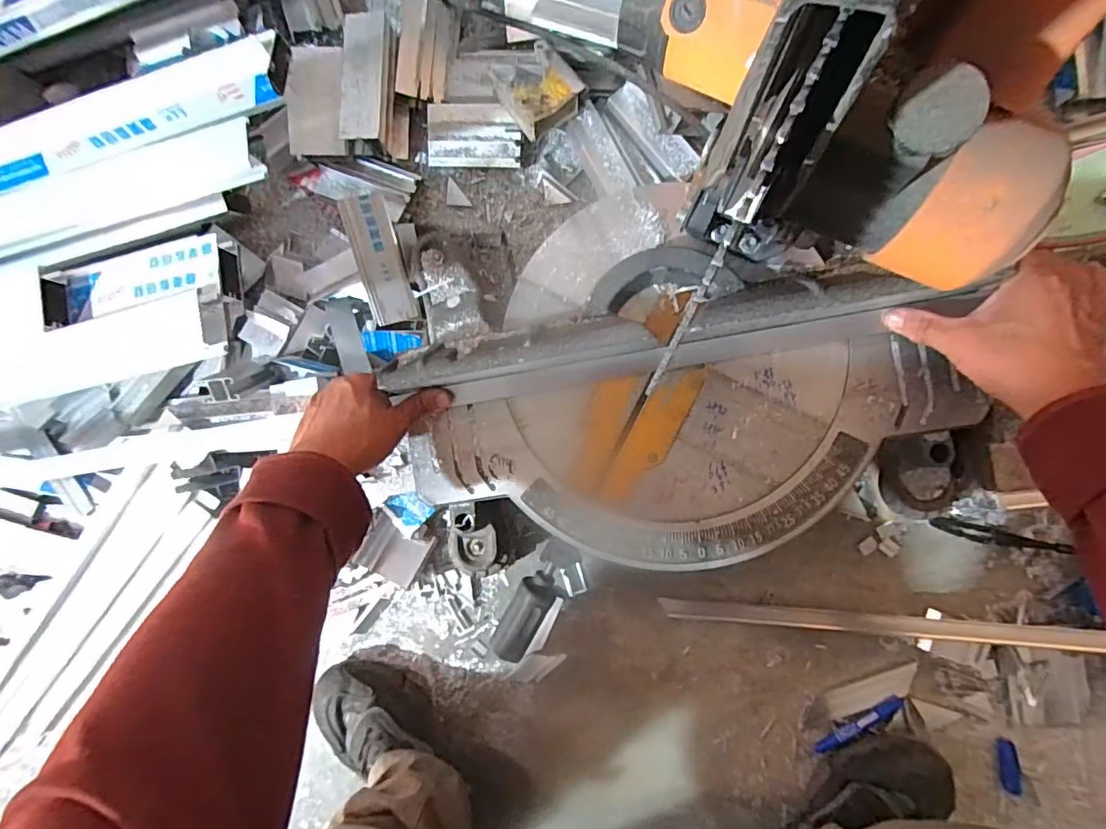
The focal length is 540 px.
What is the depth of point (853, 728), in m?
0.55
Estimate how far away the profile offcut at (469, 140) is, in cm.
61.1
